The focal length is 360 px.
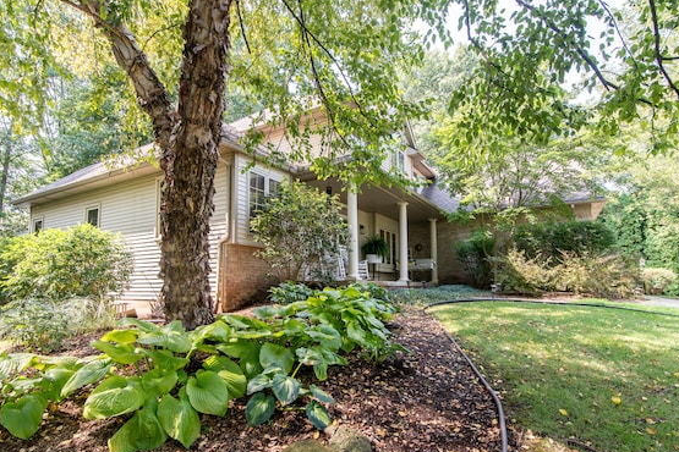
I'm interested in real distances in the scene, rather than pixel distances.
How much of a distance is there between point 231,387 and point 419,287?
10.3m

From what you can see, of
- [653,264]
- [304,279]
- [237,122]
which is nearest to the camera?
[304,279]

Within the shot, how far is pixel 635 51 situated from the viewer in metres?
2.70

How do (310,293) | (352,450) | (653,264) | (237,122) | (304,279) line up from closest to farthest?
1. (352,450)
2. (310,293)
3. (304,279)
4. (237,122)
5. (653,264)

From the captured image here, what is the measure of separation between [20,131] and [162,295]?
11.0 ft

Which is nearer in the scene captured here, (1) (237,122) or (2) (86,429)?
(2) (86,429)

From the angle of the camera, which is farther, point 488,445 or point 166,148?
point 166,148

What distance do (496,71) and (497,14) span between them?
0.61 meters

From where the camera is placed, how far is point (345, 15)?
5.58 metres

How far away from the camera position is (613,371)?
137 inches

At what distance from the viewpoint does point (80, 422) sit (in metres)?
2.11

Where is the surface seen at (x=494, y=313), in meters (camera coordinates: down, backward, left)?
(1.60, -6.53, -2.83)

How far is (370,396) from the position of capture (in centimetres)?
255

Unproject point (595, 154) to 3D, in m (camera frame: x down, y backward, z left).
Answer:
(-2.05, -10.58, -7.37)

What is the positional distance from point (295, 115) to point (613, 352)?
480cm

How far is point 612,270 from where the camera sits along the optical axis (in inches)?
384

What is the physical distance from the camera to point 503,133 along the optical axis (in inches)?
149

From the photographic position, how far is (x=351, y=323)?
115 inches

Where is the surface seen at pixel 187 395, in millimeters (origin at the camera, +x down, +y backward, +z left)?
(925, -1897, 828)

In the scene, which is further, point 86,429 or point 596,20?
point 596,20

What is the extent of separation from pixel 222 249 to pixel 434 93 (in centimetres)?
2332

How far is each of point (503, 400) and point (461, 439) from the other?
87cm

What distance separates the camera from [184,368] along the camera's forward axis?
8.34ft
